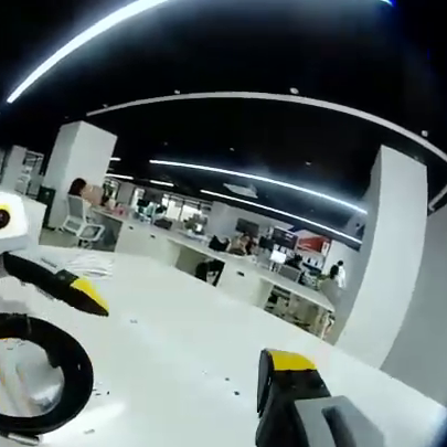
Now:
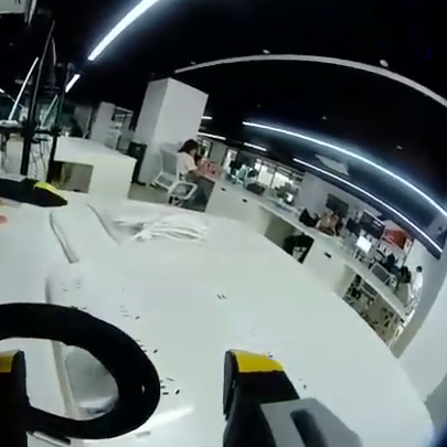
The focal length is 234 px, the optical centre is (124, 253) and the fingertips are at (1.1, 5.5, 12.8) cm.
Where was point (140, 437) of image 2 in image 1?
[87, 434]
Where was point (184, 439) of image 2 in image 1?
[127, 432]
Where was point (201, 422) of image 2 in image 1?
[138, 418]
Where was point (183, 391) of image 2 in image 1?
[112, 392]
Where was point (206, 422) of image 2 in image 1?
[143, 418]
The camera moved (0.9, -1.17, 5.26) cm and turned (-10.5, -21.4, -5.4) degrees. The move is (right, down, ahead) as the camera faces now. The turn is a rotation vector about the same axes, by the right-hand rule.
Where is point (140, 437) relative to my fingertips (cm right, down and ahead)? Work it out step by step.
In image 1: (87, 434)
Lens distortion: large, but it has little effect on this depth
With the camera's turn undone = (87, 434) rotated by (10.5, 21.4, 5.4) degrees = (161, 373)
Parallax in y = 373 − 437 = -64 px
Pixels from centre = 373 − 253 = 120 px
Depth = (focal length × move down − pixels from centre × move ahead) ÷ parallax = (234 × (-1.17) − 120 × 5.26) ÷ (-64) = (-273.78 − 631.2) ÷ (-64) = -904.98 ÷ (-64) = 14.1 cm
Right of the camera ≈ 1.3 cm
Down from the camera ≈ 14.5 cm
From the fingertips = (right, down, depth) − fingertips = (1.3, 14.5, 14.1) − (1.1, 5.5, 12.8) = (0.2, 9.0, 1.3) cm
Is that point where the fingertips would close? no
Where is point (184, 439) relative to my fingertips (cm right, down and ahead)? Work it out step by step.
In image 1: (127, 432)
Lens distortion: too large to triangulate
Depth ≈ 14.4 cm
Right of the camera ≈ 5.1 cm
Down from the camera ≈ 15.6 cm
From the fingertips = (right, down, depth) − fingertips = (5.1, 15.6, 14.4) − (1.1, 5.5, 12.8) = (4.0, 10.1, 1.6) cm
Is that point where the fingertips would close? no
